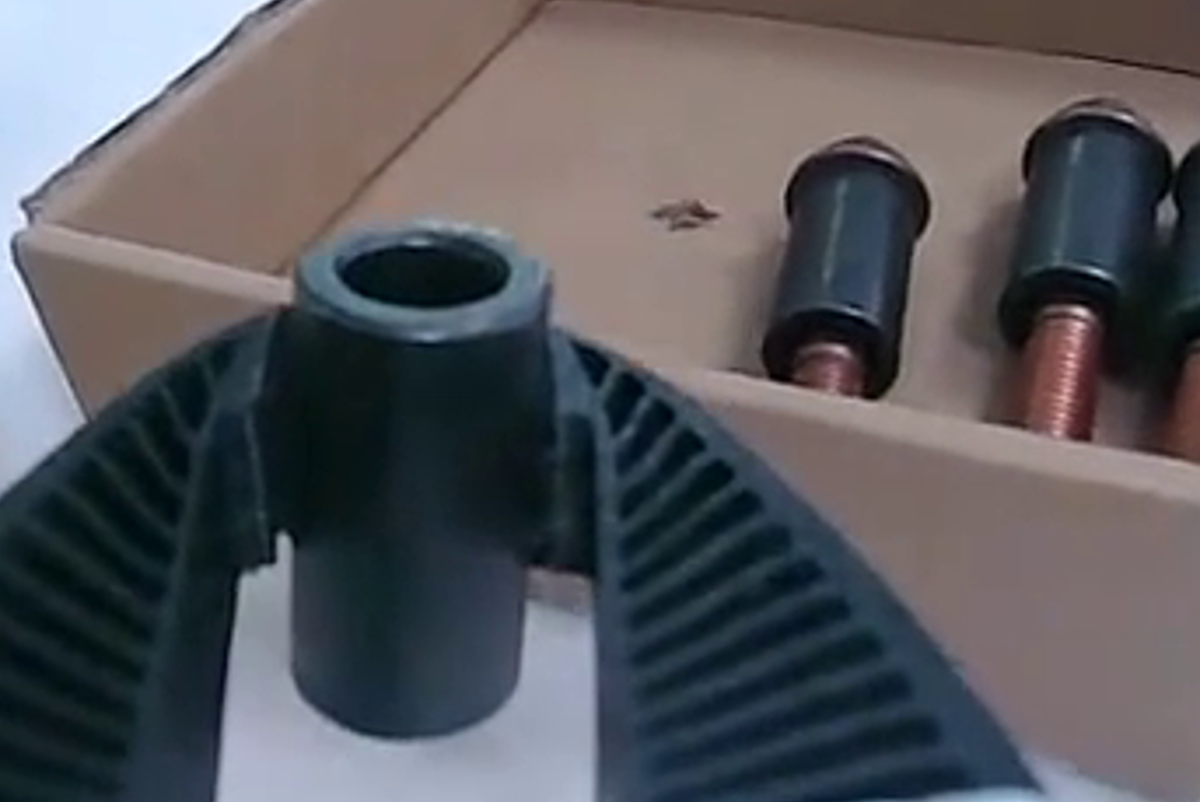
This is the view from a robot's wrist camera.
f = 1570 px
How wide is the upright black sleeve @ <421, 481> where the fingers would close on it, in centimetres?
2.1 cm or so.
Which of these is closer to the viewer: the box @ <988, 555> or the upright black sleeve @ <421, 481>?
The upright black sleeve is closest.
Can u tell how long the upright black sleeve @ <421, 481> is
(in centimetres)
Somewhere around 3.9 cm.
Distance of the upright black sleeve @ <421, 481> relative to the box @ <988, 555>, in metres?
0.070 m or so.
